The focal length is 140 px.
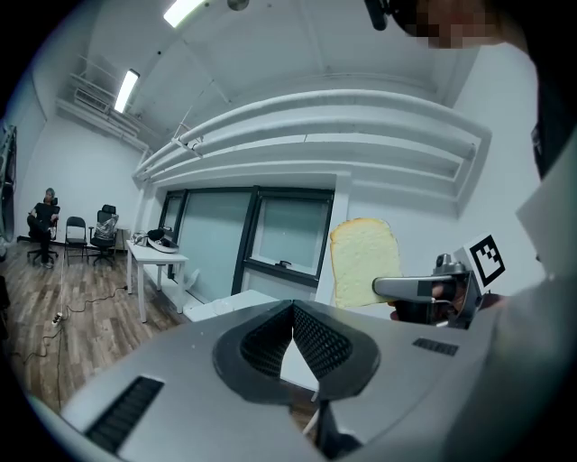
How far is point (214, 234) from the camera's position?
1732 mm

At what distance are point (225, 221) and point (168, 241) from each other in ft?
2.61

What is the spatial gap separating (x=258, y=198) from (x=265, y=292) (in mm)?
1053

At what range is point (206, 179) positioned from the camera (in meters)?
1.51

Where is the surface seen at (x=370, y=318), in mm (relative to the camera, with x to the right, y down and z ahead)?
(50, 55, 71)

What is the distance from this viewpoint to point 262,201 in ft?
4.99

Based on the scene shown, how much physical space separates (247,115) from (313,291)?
1539mm

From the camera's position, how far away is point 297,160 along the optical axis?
1128 millimetres

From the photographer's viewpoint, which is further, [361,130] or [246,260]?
[246,260]

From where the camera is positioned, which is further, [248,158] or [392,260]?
[248,158]

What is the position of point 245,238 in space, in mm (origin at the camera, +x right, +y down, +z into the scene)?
(-496, 68, 1437)

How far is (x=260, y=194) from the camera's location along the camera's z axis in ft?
4.84

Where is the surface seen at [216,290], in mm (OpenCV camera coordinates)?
(-992, 770, 1607)

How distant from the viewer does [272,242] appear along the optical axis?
143.3cm

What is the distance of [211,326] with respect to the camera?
0.06 metres

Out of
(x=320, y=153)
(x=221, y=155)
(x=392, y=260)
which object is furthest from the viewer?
(x=221, y=155)

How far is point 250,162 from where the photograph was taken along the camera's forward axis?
1.31m

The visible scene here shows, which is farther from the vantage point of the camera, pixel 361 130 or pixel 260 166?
pixel 260 166

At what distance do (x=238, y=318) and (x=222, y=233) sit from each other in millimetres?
1833

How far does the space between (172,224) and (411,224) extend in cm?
347.4

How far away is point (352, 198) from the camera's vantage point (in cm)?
93.8

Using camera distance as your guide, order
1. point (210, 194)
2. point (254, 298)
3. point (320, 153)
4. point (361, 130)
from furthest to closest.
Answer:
point (210, 194), point (320, 153), point (254, 298), point (361, 130)

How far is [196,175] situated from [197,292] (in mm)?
1728
